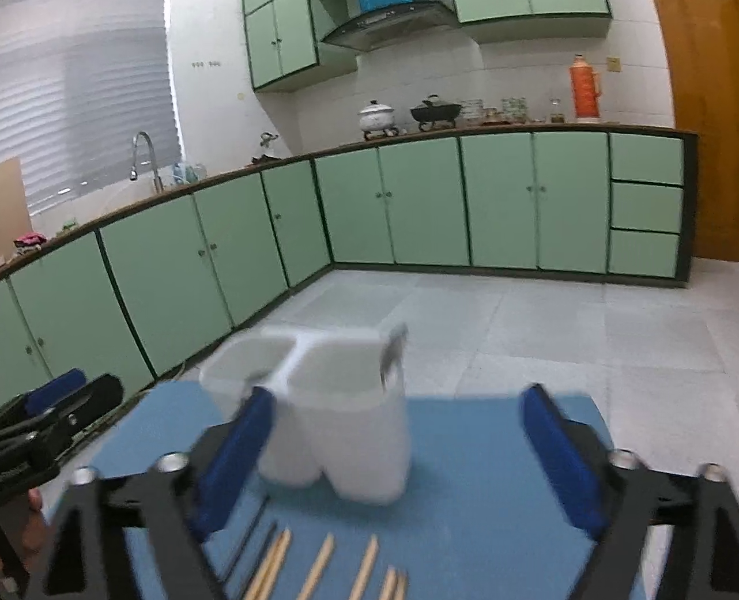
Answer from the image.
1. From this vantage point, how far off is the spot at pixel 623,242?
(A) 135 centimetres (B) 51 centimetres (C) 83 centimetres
A
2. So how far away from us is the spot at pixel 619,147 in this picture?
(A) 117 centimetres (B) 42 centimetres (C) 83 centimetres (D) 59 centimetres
A
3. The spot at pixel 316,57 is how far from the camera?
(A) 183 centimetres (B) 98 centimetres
A
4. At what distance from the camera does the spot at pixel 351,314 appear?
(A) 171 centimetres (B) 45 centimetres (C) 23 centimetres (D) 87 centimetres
A
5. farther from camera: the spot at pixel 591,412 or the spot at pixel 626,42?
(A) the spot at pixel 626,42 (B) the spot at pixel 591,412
A
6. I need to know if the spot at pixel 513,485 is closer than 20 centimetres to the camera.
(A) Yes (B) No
B
